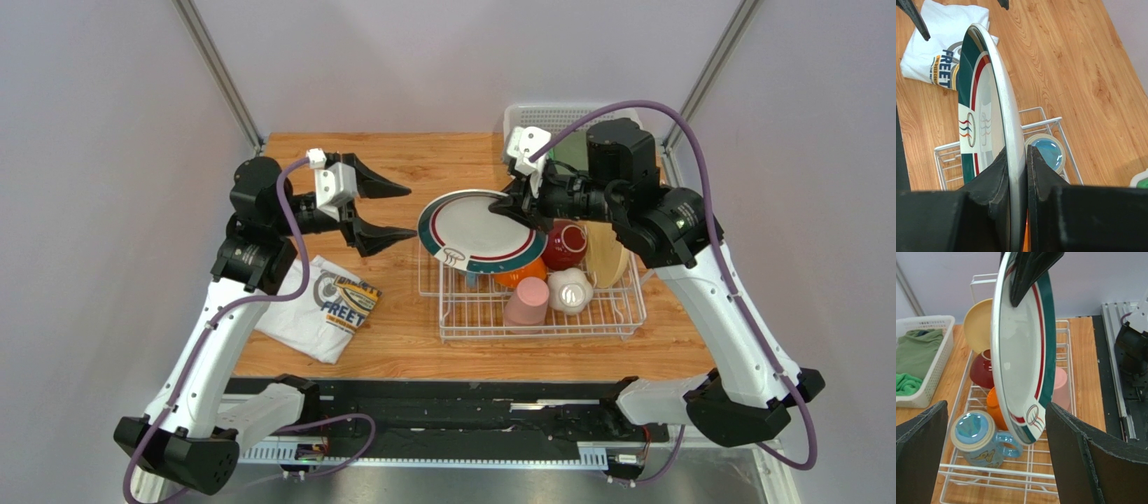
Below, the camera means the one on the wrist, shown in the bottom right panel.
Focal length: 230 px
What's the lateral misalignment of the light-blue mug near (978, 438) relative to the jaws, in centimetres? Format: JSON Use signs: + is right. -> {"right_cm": -3.3}
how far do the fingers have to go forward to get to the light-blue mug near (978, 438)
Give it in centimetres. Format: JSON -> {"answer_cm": 9.5}
